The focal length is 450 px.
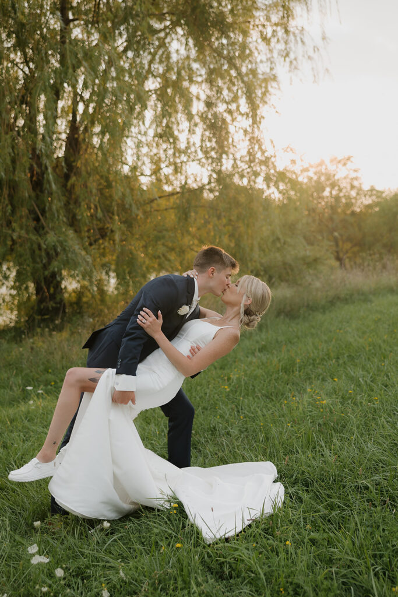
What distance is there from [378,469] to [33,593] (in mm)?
2364

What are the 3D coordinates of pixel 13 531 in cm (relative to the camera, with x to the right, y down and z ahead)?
(-121, 152, 293)

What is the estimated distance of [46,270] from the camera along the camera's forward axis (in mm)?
7715

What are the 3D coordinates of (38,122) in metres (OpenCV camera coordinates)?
(-2.32, -2.53, 6.50)

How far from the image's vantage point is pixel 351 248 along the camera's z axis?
3338 centimetres

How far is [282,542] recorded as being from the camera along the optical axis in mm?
2543

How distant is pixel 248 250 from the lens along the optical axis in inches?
334

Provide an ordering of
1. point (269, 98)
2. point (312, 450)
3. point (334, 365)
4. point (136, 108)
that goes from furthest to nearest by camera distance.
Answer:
point (269, 98), point (136, 108), point (334, 365), point (312, 450)

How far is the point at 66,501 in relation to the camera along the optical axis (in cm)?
279

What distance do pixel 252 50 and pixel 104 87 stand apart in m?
3.09

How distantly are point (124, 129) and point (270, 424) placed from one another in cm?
464

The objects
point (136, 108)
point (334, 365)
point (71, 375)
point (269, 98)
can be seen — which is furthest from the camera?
point (269, 98)

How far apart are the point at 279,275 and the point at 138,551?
12.2 meters

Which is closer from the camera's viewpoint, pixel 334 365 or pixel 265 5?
pixel 334 365

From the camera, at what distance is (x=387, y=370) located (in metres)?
5.12

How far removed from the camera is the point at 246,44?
7855 mm

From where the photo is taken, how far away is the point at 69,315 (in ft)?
28.6

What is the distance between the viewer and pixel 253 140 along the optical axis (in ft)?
26.2

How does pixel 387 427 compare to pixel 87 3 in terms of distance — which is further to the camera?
pixel 87 3

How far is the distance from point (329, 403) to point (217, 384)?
61.1 inches

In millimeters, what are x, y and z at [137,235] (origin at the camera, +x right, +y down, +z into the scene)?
(-1131, -1169, 8336)

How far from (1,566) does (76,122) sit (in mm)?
6850

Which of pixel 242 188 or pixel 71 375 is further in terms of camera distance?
pixel 242 188
